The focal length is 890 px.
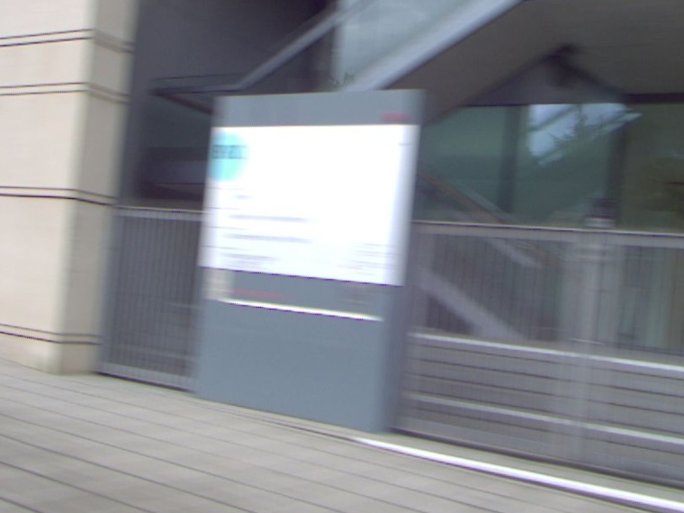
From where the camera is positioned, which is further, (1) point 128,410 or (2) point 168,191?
(2) point 168,191

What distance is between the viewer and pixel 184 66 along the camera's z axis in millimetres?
14489

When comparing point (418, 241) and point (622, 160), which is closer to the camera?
point (418, 241)

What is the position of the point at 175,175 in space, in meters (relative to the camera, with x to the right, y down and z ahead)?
(-2.38, -1.11, 12.96)

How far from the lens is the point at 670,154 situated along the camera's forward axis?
45.6ft

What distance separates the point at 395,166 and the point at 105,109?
4.16m

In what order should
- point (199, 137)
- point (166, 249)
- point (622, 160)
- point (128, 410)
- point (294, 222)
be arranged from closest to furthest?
1. point (128, 410)
2. point (294, 222)
3. point (166, 249)
4. point (622, 160)
5. point (199, 137)

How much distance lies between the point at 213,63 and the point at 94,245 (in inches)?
210

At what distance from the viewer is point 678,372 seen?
32.7ft

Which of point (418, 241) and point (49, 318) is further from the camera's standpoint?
point (49, 318)

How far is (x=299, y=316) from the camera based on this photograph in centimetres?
887

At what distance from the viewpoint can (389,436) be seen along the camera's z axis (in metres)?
8.26

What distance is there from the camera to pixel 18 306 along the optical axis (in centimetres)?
1078

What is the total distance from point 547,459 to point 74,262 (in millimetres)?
5892

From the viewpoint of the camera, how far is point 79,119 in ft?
34.4

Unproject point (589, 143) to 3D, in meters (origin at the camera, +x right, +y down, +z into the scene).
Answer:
(4.00, -1.75, 14.22)

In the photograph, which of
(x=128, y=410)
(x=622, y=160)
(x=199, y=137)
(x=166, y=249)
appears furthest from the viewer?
(x=199, y=137)

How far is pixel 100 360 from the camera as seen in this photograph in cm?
1076

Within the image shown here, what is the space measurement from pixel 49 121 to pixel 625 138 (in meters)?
8.51

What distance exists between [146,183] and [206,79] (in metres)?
2.48

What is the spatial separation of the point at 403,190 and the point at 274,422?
2.47m

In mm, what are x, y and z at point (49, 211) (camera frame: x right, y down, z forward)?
(-3421, -509, 10598)

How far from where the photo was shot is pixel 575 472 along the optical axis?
24.0ft
